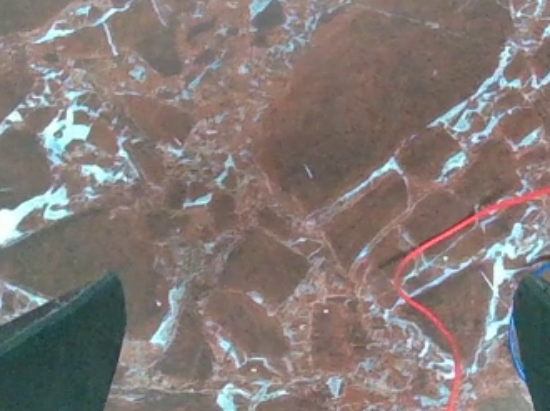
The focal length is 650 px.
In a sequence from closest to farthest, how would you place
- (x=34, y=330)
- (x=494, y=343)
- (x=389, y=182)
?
1. (x=34, y=330)
2. (x=494, y=343)
3. (x=389, y=182)

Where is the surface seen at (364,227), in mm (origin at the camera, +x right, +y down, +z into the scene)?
(41, 10, 294)

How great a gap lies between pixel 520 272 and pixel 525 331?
147 millimetres

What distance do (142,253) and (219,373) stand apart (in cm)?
6.7

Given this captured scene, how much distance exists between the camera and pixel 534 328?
0.435 ft

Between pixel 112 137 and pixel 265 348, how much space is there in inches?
5.04

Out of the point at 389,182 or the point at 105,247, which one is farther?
the point at 105,247

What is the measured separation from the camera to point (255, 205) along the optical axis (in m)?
0.306

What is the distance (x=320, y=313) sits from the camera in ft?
0.957

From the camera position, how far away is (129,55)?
0.332 meters

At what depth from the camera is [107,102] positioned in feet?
1.084

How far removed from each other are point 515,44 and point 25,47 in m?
0.245

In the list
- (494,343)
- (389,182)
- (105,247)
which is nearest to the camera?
(494,343)

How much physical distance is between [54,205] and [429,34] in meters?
0.199

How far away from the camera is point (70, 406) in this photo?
12.0 cm

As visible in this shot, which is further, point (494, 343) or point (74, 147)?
point (74, 147)

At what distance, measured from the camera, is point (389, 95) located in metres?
0.302

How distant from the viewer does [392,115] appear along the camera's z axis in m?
0.300

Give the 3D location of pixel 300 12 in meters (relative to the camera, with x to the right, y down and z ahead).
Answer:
(0.013, -0.094, 0.318)

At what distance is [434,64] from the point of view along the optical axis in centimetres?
30.0

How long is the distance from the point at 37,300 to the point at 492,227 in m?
0.216

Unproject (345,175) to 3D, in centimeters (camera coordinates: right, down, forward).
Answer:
(3.3, -1.4, 30.0)

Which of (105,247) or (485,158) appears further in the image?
(105,247)
